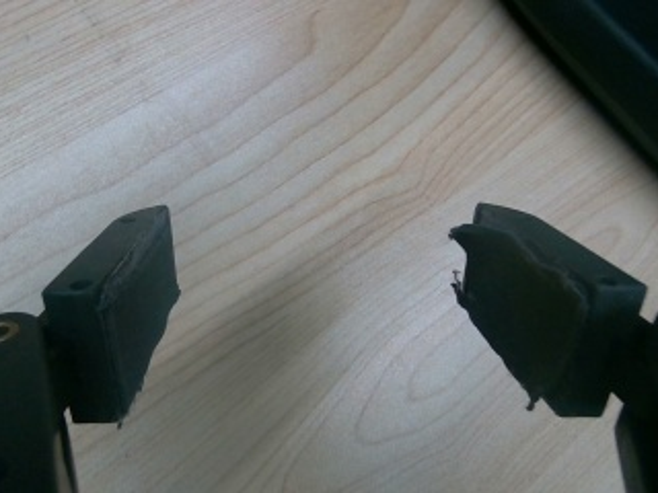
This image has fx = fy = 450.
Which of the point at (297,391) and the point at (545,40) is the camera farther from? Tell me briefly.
My answer is the point at (545,40).
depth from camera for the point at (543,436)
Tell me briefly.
6.1 inches, roughly.
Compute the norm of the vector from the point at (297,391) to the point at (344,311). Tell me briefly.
They're about 1.2 inches apart.
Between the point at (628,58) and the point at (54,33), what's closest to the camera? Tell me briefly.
The point at (54,33) is closest.
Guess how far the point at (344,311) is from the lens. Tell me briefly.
Approximately 5.8 inches.
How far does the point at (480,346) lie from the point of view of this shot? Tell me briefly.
About 6.1 inches.
